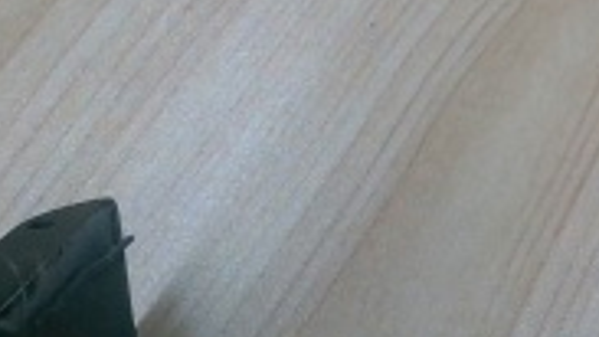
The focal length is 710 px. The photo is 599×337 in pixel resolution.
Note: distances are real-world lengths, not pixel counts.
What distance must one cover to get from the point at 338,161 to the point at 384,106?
0.043 ft

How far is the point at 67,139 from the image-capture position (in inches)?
4.71

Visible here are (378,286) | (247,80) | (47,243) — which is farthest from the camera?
(247,80)

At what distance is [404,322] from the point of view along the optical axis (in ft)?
0.32

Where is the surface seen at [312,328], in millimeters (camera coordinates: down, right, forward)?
(23, 2, 99)

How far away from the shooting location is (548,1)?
0.13 m

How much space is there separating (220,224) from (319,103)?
1.05 inches

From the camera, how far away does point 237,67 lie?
0.409 feet

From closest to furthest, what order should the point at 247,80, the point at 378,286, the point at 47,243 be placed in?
the point at 47,243
the point at 378,286
the point at 247,80

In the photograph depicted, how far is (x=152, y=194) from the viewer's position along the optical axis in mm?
113

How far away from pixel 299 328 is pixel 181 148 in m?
0.04

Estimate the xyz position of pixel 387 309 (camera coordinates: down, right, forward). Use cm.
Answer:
(2.0, 1.3, 10.0)

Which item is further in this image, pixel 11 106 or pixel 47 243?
pixel 11 106

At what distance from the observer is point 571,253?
4.02 inches

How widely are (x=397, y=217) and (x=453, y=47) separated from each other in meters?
0.03

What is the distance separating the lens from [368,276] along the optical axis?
0.337 ft

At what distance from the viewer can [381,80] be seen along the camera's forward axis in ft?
0.40

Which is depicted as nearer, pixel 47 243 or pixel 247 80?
pixel 47 243

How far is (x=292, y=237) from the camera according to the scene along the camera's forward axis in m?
0.11

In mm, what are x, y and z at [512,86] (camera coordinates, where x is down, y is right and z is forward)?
(-14, 36, 118)

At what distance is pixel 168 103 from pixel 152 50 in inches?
0.46

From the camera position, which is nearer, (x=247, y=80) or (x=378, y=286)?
(x=378, y=286)

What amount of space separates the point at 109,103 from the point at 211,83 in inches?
0.67
